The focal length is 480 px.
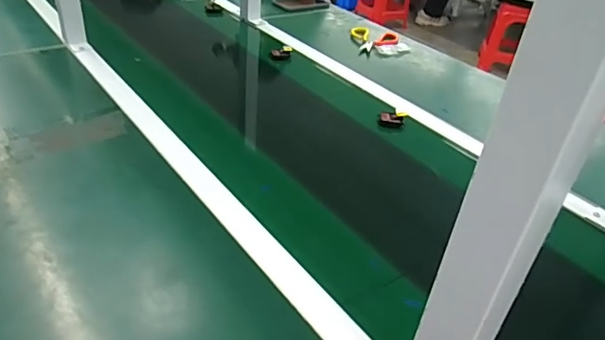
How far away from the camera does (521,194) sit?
0.258 m

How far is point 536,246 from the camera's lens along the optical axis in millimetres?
301

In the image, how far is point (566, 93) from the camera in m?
0.224

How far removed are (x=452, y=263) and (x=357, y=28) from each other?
3.365 ft

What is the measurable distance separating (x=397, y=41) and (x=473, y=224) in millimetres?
994

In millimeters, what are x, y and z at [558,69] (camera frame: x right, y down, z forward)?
(118, -46, 224)

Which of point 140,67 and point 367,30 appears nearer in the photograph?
point 140,67

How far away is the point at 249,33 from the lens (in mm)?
1255

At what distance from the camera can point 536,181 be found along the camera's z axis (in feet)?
0.817

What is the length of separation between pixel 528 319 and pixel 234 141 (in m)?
0.535

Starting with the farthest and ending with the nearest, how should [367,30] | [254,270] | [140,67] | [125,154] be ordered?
1. [367,30]
2. [140,67]
3. [125,154]
4. [254,270]

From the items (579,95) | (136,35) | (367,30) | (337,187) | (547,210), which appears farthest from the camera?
(136,35)

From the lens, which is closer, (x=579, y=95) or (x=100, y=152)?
(x=579, y=95)

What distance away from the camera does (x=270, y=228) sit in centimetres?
60.9

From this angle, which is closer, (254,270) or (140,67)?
(254,270)

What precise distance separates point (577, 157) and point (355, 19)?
44.93 inches

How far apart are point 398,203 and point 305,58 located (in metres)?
0.473

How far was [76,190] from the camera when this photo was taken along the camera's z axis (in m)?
0.644

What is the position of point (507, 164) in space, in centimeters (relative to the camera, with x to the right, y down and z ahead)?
(11.0, -0.3, 25.8)

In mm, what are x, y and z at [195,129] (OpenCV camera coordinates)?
(-174, -65, 785)

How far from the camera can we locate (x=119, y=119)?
79.1 cm

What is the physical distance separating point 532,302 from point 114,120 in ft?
2.353

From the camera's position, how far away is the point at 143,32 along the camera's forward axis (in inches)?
98.27
